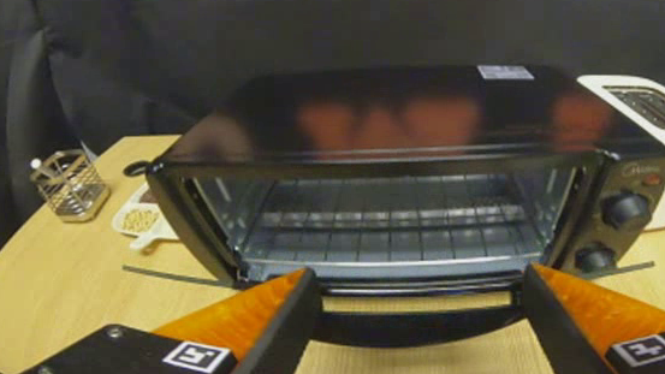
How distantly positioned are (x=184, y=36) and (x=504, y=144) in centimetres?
76.0

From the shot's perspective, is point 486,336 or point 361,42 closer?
point 486,336

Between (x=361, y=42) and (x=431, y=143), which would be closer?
(x=431, y=143)

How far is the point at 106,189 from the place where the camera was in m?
0.619

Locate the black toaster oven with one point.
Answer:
(409, 176)

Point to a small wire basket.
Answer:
[69,183]

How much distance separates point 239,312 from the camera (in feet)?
0.414

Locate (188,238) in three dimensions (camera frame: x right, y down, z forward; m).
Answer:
(-0.122, 0.051, 0.313)

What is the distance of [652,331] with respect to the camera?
0.076 metres

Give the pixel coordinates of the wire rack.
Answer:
(391, 229)

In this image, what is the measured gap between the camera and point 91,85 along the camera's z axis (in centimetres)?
89.7

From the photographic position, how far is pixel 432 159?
0.230 meters

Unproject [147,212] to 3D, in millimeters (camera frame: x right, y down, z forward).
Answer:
(-280, 50, 544)

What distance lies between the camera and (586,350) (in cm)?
8.0

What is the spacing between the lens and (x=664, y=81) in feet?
1.913

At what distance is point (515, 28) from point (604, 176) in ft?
1.747

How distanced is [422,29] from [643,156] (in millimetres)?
550

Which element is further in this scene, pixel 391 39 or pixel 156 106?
pixel 156 106

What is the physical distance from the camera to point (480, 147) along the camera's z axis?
0.235m

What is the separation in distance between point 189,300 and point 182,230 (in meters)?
0.141
